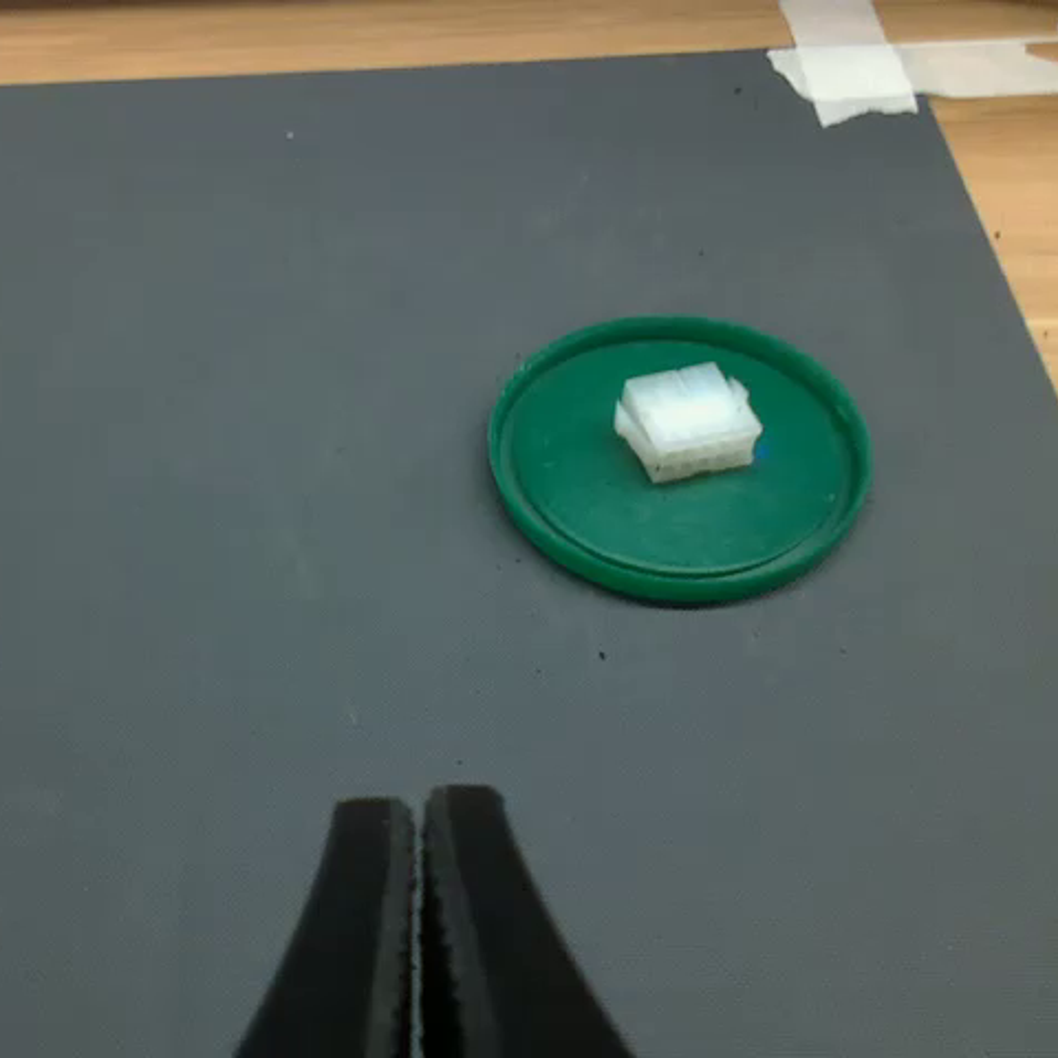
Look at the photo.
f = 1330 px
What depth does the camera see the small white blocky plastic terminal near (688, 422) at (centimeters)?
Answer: I'd estimate 30.5 cm.
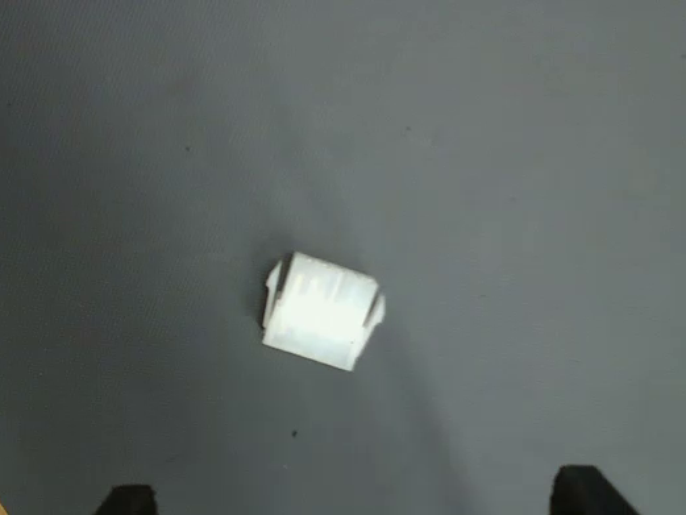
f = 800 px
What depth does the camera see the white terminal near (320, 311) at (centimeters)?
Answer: I'd estimate 20.3 cm.
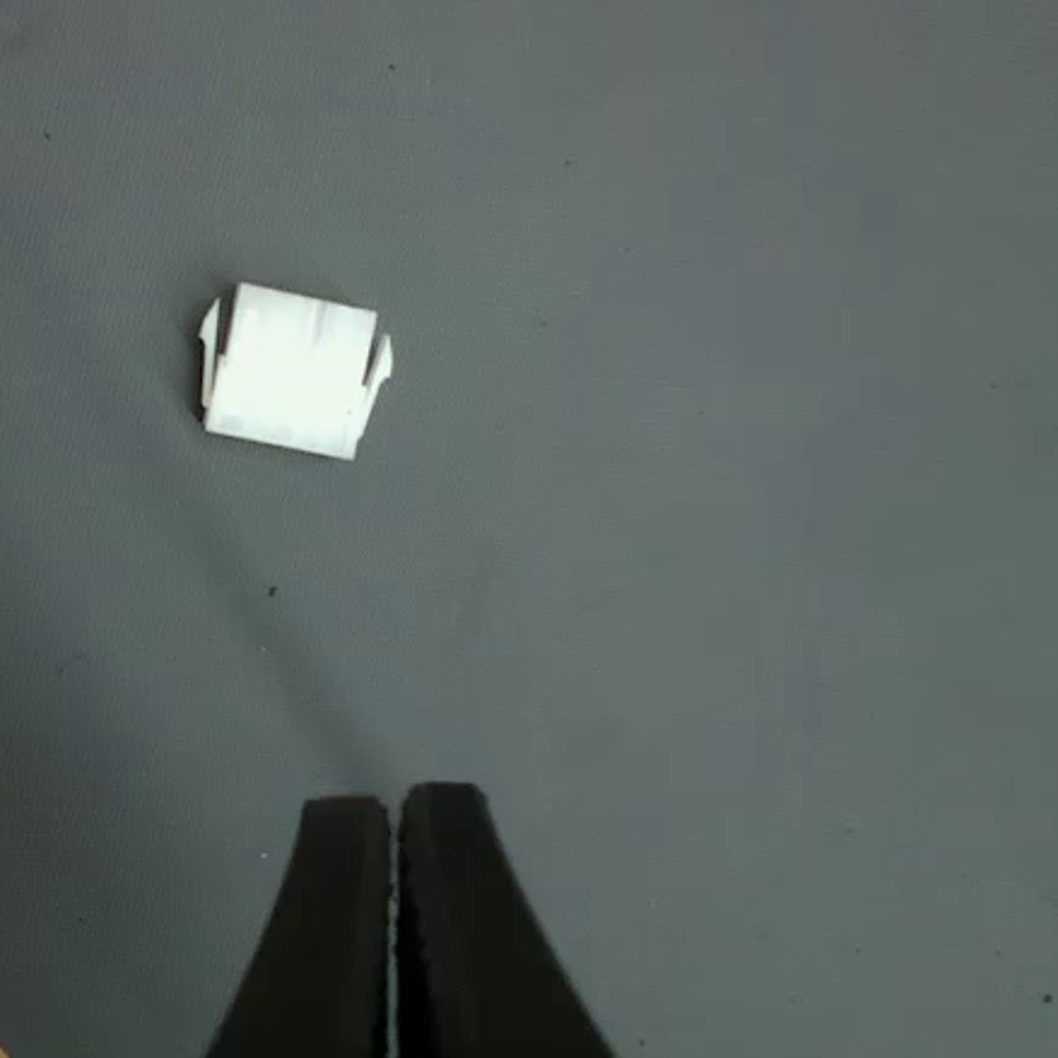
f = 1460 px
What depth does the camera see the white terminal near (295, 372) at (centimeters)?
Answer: I'd estimate 23.3 cm.
